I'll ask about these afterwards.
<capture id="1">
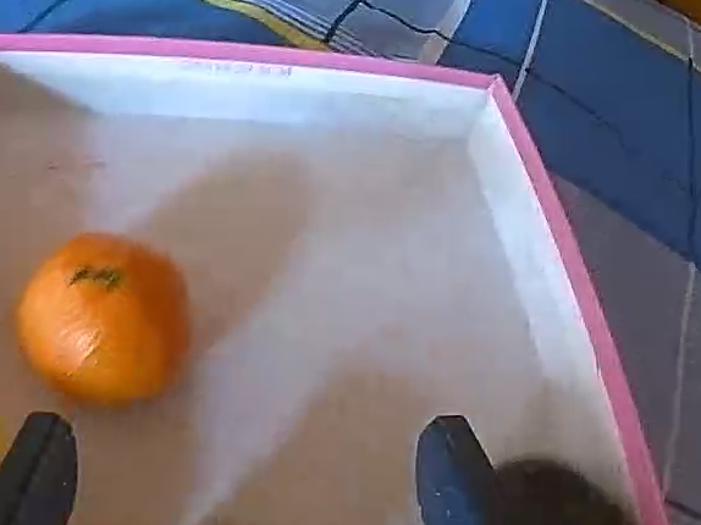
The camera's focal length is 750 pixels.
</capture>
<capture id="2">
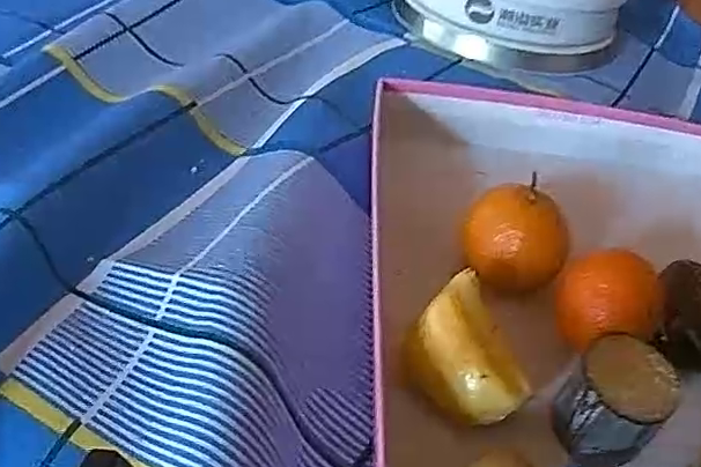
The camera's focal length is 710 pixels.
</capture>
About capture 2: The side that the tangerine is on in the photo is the right.
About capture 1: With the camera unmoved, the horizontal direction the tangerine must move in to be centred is right.
